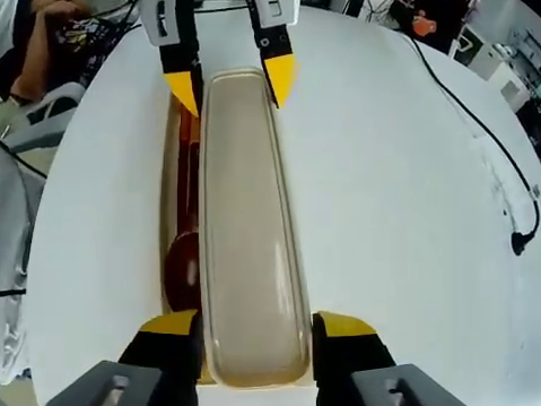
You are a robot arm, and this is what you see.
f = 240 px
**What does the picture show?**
Two grippers with black and yellow fingers are at either end of a long beige lid, beside a narrow case holding a dark wooden spoon and other utensils on a white table.

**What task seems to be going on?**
Handling a utensil case's lid

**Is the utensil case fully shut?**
No, it's partly open

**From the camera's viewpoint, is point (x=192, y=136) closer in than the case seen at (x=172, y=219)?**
No

